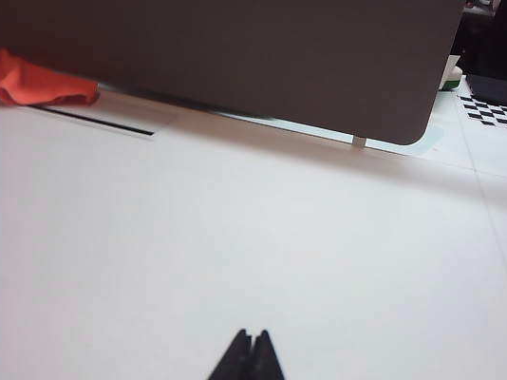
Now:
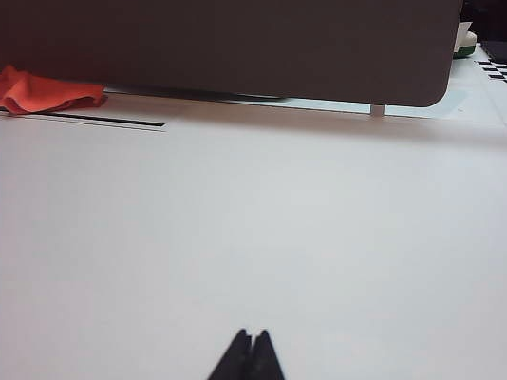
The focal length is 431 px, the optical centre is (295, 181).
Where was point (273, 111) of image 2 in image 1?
[261, 130]
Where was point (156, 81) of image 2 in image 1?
[149, 85]
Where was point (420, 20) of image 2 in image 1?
[407, 66]
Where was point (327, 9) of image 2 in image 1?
[322, 43]
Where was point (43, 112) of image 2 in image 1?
[34, 105]
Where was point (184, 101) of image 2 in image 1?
[175, 108]
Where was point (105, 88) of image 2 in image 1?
[98, 87]
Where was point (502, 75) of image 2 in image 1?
[480, 115]
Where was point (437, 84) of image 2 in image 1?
[416, 126]
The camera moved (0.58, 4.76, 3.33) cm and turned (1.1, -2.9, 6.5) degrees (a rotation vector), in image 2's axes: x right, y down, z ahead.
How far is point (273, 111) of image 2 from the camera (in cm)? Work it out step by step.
Same point in image 1: (261, 130)
Lens distortion: small
Corrected for the turn = (261, 130) rotated by (-1.1, 2.9, -6.5) degrees = (278, 141)
Shift in y = 141 - 111 = 30 px
Pixels from centre = 141 - 181 = -40 px
Depth = (focal length · move down - pixels from centre · move ahead) / shift = (431 · 4.76 - (-40) · 3.33) / 30 = (2051.56 - (-133.2)) / 30 = 2184.76 / 30 = 72.8 cm
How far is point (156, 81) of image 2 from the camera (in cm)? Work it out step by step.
Same point in image 1: (149, 85)
Lens distortion: small
Corrected for the turn = (149, 85) rotated by (-1.1, 2.9, -6.5) degrees = (164, 111)
Shift in y = 111 - 81 = 30 px
Pixels from centre = 111 - 181 = -70 px
Depth = (focal length · move down - pixels from centre · move ahead) / shift = (431 · 4.76 - (-70) · 3.33) / 30 = (2051.56 - (-233.1)) / 30 = 2284.66 / 30 = 76.2 cm
